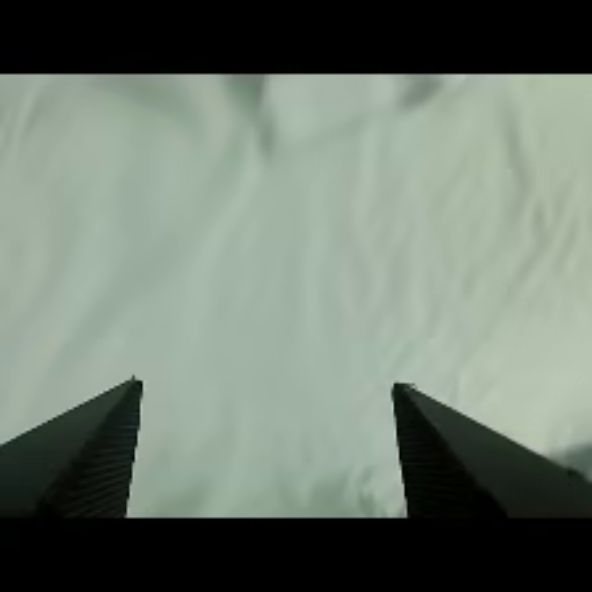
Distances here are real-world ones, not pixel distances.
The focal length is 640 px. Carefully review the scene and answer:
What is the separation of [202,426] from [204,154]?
5.19 inches

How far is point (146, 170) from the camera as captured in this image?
10.15 inches

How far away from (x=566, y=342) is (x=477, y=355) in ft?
0.441

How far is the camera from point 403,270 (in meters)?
0.376

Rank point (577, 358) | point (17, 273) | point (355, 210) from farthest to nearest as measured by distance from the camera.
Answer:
point (577, 358)
point (355, 210)
point (17, 273)

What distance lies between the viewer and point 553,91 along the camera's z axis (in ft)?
1.380

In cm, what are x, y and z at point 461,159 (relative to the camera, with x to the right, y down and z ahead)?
(11.1, -8.8, 38.0)

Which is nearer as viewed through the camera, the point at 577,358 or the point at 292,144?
the point at 292,144

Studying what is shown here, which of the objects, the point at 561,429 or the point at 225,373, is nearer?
the point at 225,373

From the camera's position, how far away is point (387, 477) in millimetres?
434

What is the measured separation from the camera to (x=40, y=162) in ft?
0.759

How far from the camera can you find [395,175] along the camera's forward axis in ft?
1.143

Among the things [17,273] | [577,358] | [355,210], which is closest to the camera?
[17,273]

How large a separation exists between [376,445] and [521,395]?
0.175 m

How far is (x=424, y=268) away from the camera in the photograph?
0.388 meters

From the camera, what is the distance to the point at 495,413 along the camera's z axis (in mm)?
505

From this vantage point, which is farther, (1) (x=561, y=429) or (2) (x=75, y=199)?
(1) (x=561, y=429)

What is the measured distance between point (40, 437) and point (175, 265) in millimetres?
191

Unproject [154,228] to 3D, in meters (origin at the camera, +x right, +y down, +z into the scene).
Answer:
(-0.051, -0.033, 0.267)

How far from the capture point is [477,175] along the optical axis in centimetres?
39.4

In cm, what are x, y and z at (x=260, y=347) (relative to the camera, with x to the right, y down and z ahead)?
(-0.8, 2.1, 32.3)

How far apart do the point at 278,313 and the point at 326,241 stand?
0.045 metres

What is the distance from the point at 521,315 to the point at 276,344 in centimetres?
24.1
